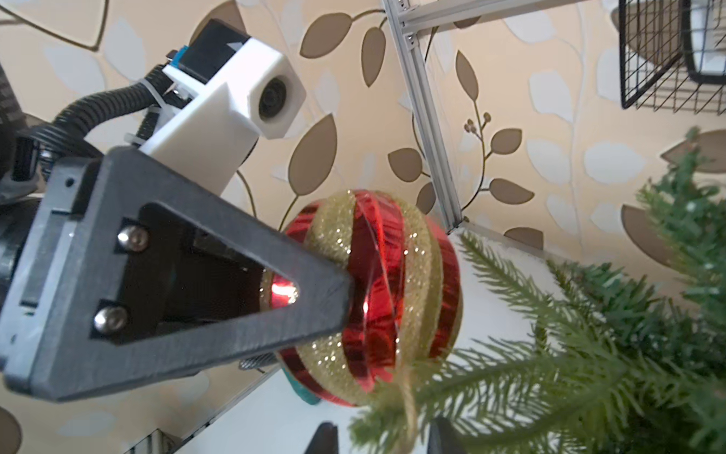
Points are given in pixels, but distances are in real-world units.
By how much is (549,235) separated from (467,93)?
0.926 ft

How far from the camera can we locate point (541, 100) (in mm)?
544

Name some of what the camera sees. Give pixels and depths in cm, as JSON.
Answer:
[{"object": "red bauble", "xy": [376, 299], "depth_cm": 11.1}]

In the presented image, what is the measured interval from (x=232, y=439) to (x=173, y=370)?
24.15 inches

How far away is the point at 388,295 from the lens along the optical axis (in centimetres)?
11.1

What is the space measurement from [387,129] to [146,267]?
2.232 feet

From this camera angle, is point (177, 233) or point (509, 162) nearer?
point (177, 233)

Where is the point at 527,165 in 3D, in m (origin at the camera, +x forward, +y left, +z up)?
(0.621, -0.286, 0.099)

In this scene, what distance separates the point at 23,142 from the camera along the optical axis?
14.1 cm

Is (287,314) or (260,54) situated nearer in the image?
(287,314)

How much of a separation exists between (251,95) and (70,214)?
0.075 metres

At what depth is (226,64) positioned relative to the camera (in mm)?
160

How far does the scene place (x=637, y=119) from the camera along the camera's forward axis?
17.21 inches

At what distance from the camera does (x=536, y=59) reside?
0.522 meters

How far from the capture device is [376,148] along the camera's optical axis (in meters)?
0.754

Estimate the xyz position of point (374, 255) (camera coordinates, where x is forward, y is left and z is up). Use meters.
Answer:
(0.112, -0.004, -0.008)

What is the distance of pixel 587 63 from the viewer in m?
0.464

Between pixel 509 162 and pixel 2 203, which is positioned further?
pixel 509 162
